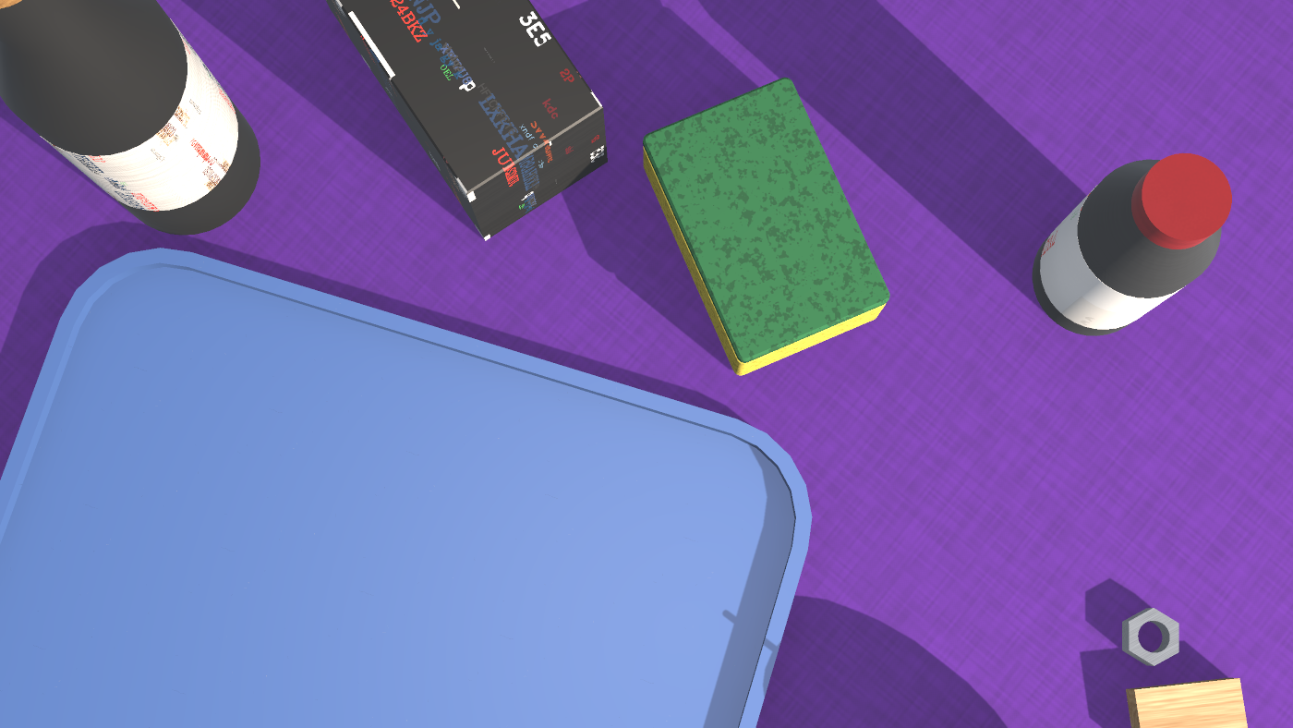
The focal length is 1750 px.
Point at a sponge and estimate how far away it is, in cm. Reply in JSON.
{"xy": [764, 225], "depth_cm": 67.4}
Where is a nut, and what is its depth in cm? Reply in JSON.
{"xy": [1166, 631], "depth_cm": 67.9}
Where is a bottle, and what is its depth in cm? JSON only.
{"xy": [1132, 243], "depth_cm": 60.4}
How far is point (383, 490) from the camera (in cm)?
69.3
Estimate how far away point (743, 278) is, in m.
0.671
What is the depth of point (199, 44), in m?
0.726
